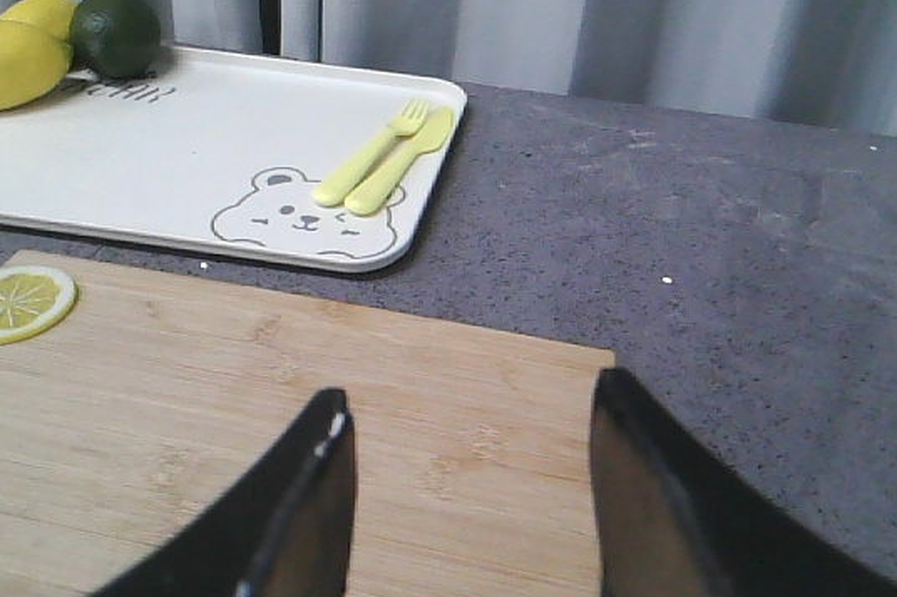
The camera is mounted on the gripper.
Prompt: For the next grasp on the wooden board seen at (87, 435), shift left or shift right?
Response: left

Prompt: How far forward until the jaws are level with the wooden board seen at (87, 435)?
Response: 19.4cm

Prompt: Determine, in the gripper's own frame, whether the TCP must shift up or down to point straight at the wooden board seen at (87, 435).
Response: down

